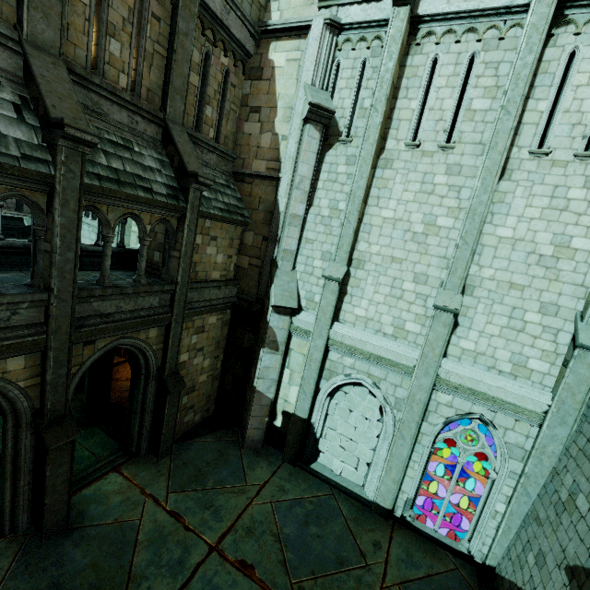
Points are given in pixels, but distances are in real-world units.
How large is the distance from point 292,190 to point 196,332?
591 centimetres

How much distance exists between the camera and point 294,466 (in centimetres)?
1080

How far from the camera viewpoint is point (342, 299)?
32.9 ft

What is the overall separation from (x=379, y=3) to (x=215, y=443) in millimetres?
15613

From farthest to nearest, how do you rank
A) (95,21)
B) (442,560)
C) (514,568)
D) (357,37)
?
(357,37) → (442,560) → (514,568) → (95,21)

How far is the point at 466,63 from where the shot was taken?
8258 mm

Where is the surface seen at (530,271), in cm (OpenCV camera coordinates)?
(627, -63, 785)

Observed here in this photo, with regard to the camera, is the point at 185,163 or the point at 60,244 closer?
the point at 60,244

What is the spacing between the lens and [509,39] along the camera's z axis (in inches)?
307

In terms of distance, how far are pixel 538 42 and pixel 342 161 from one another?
17.7ft

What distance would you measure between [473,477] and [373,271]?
22.7ft

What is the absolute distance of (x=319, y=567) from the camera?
7.69m

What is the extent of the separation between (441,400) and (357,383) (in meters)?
2.59

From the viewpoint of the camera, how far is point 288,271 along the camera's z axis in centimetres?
1057

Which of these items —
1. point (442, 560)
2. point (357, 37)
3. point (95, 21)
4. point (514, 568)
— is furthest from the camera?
point (357, 37)

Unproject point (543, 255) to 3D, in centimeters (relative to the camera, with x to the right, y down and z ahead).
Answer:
(651, -103, 773)

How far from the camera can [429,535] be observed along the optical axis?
9.13 metres

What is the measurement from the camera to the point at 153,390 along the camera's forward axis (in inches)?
375

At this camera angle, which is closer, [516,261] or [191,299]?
[516,261]

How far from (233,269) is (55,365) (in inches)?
248

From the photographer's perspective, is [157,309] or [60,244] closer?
[60,244]

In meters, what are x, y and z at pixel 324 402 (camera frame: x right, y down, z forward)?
(1.09, 3.89, 10.69)

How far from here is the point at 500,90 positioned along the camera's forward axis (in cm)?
798
